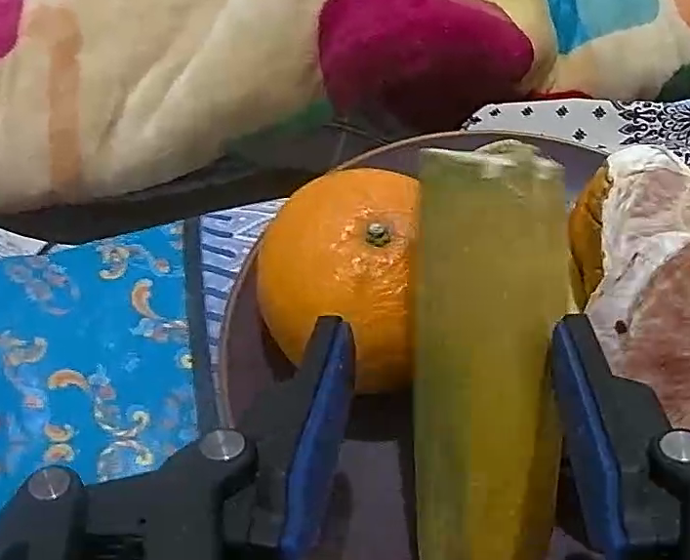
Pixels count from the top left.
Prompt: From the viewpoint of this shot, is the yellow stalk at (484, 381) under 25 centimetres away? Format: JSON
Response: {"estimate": true}

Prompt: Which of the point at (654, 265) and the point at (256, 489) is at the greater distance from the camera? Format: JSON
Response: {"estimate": "point at (654, 265)"}

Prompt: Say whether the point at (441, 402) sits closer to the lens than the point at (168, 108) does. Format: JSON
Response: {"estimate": true}

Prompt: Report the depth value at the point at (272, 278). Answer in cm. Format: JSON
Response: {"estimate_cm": 16.3}

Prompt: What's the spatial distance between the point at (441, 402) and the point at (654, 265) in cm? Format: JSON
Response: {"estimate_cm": 5.8}

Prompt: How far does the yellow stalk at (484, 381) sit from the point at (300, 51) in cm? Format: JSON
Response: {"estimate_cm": 27.3}

